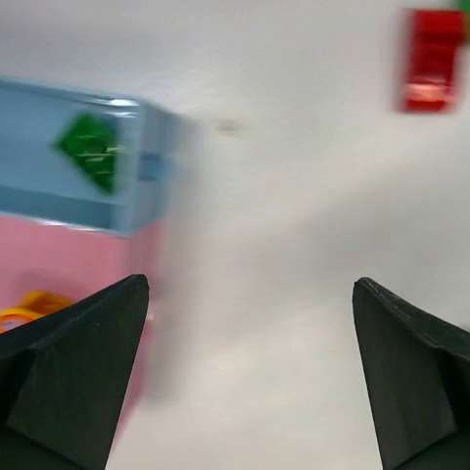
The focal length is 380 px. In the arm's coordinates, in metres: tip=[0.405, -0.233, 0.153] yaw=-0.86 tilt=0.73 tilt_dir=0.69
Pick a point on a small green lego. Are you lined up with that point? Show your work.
Small green lego: pixel (90, 141)
Where the gripper would land if lowered vertically: (252, 236)
Gap right in the image ≈ -0.110 m
Gap up in the image ≈ 0.067 m
Image right, in the arm's axes = (cos(yaw), sin(yaw)) = (cos(-0.86), sin(-0.86)) = (0.652, -0.758)
Image up, in the arm's axes = (-sin(yaw), cos(yaw)) = (0.758, 0.652)
Move = gap right × image right + gap up × image up = -0.110 × (0.652, -0.758) + 0.067 × (0.758, 0.652) = (-0.021, 0.127) m
Goal = tip + move = (0.405, -0.233) + (-0.021, 0.127) = (0.384, -0.106) m
Distance to move = √((-0.021)² + 0.127²) = 0.129 m
Lined up (within 0.02 m)? 0.129 ≥ 0.02, so no
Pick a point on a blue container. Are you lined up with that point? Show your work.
Blue container: pixel (9, 168)
Where the gripper would land if lowered vertically: (252, 236)
Gap right in the image ≈ -0.173 m
Gap up in the image ≈ 0.049 m
Image right, in the arm's axes = (cos(yaw), sin(yaw)) = (cos(-0.86), sin(-0.86)) = (0.652, -0.758)
Image up, in the arm's axes = (-sin(yaw), cos(yaw)) = (0.758, 0.652)
Move = gap right × image right + gap up × image up = -0.173 × (0.652, -0.758) + 0.049 × (0.758, 0.652) = (-0.076, 0.163) m
Goal = tip + move = (0.405, -0.233) + (-0.076, 0.163) = (0.329, -0.070) m
Distance to move = √((-0.076)² + 0.163²) = 0.180 m
Lined up (within 0.02 m)? 0.180 ≥ 0.02, so no
